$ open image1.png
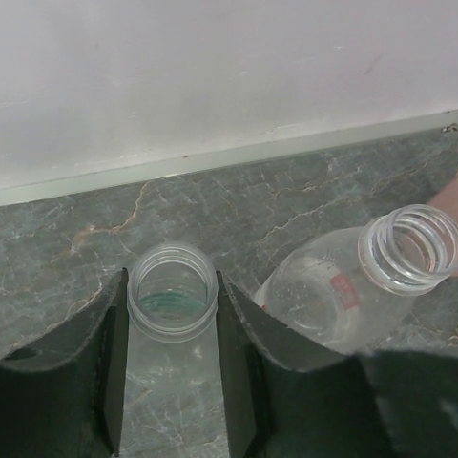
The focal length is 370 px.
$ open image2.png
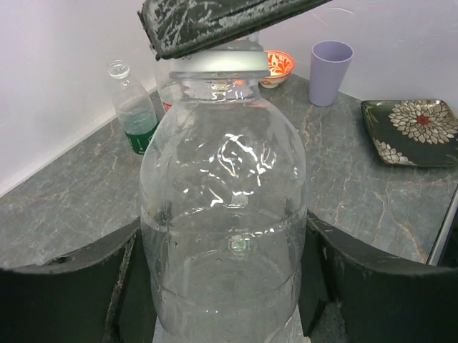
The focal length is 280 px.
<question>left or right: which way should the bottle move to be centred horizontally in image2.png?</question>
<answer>right</answer>
